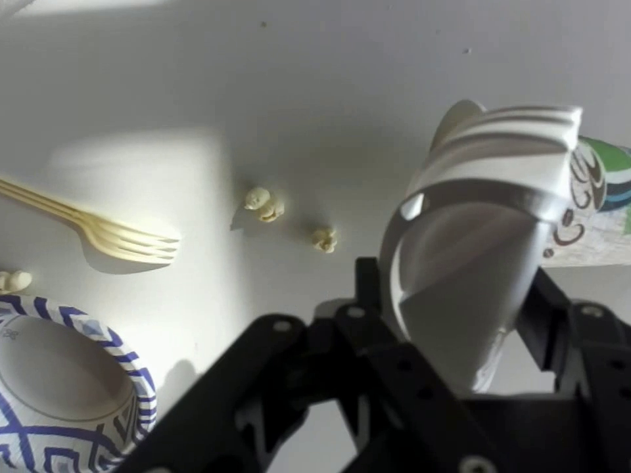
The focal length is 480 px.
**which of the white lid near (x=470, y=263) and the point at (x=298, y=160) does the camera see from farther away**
point at (x=298, y=160)

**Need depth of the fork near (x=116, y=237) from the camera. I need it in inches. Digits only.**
12.4

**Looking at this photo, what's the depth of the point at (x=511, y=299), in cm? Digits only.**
14.2

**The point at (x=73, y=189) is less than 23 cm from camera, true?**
No

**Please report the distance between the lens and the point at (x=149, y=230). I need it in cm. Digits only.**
31.9

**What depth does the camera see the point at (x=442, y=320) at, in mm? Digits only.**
152

